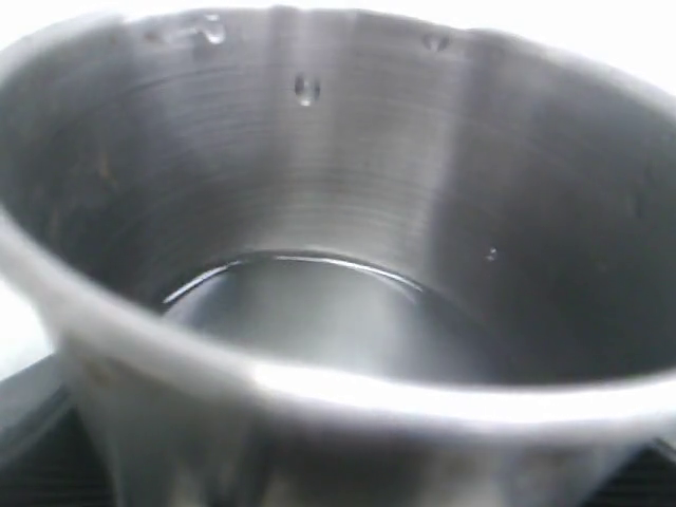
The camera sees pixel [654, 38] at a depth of 35.1 centimeters.
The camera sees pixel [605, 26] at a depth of 32.0 centimeters.
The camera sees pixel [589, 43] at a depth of 32.1 centimeters.
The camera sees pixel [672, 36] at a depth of 36.0 centimeters.
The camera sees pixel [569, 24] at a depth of 30.3 centimeters.
